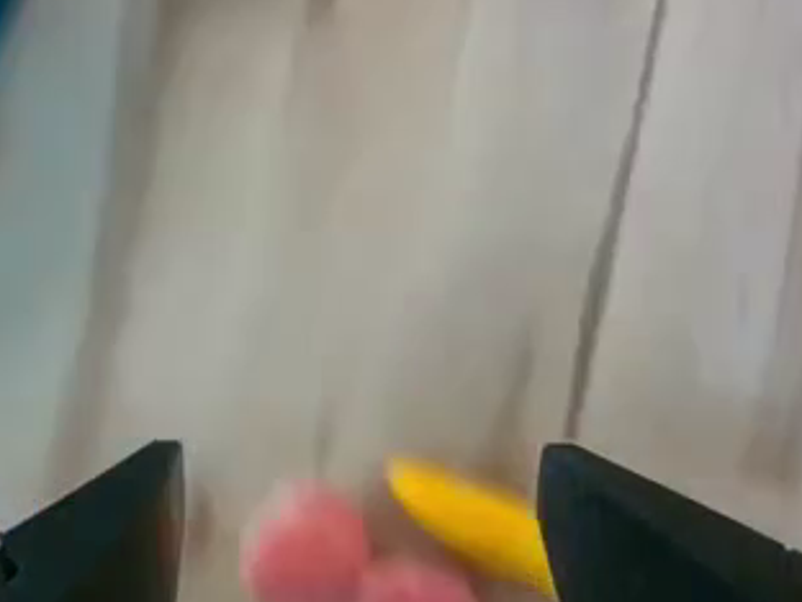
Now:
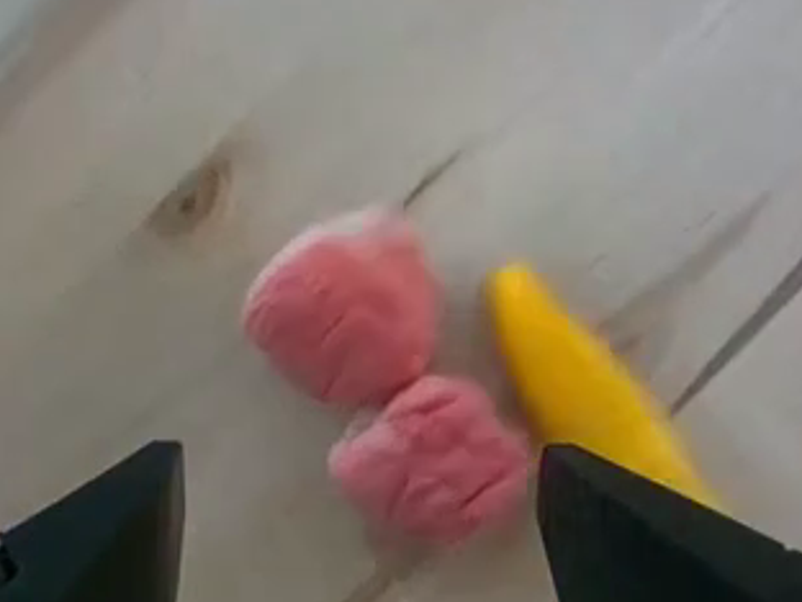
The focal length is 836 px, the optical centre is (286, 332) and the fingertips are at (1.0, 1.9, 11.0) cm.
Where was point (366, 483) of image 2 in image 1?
out of view
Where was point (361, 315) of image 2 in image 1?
[304, 559]
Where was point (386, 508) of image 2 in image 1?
out of view
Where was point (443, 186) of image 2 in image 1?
[337, 435]
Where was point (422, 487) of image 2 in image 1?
out of view
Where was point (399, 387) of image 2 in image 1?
[356, 587]
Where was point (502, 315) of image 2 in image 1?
[399, 500]
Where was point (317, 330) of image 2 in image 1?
[288, 580]
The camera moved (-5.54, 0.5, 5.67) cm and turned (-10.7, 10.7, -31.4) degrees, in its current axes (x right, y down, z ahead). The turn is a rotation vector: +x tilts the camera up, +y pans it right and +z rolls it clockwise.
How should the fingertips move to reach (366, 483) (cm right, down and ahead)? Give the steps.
Match in image 1: out of view, so can't triangulate
Depth ≈ 12.2 cm
Right of the camera = (x - centre x) × depth / focal length = (366 - 286) × 12.2 / 836 = 1.2 cm
Down from the camera = (y - centre y) × depth / focal length = (483 - 332) × 12.2 / 836 = 2.2 cm
From the fingertips = (right, down, depth) - fingertips = (1.2, 2.2, 12.2) - (1.0, 1.9, 11.0) = (0.2, 0.3, 1.2) cm
Is that point where the fingertips would close? maybe
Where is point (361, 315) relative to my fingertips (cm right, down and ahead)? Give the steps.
Match in image 1: (304, 559)
Lens distortion: small
Without the rotation = (304, 559) rotated by (10.7, -10.7, 31.4) degrees = (76, 343)
Disparity in x = 76 - 361 = -285 px
Pixels from centre = 76 - 286 = -210 px
Depth = (focal length × move right - pixels from centre × move ahead) / disparity = (836 × (-5.54) - (-210) × 5.67) / (-285) = (-4631.44 - (-1190.7)) / (-285) = -3440.74 / (-285) = 12.1 cm
Right of the camera = (x - centre x) × depth / focal length = (361 - 286) × 12.1 / 836 = 1.1 cm
Down from the camera = (y - centre y) × depth / focal length = (315 - 332) × 12.1 / 836 = -0.2 cm
From the fingertips = (right, down, depth) - fingertips = (1.1, -0.2, 12.1) - (1.0, 1.9, 11.0) = (0.1, -2.1, 1.1) cm
Is that point where the fingertips would close? no
